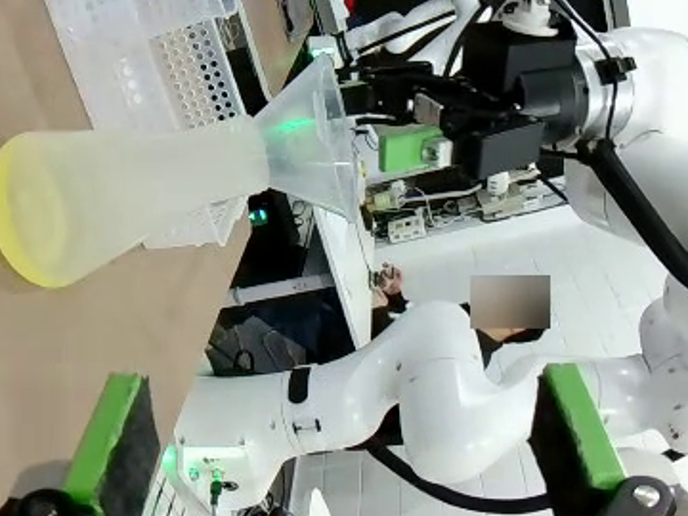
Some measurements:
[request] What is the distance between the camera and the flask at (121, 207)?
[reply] 38.4 centimeters
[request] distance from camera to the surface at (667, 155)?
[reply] 48.2 centimeters
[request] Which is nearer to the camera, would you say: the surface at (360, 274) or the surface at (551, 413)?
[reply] The surface at (551, 413)
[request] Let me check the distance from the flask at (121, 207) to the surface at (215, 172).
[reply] 5.9 centimeters
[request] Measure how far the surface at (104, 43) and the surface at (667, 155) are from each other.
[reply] 44.3 centimeters
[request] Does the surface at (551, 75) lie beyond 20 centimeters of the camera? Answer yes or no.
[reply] Yes
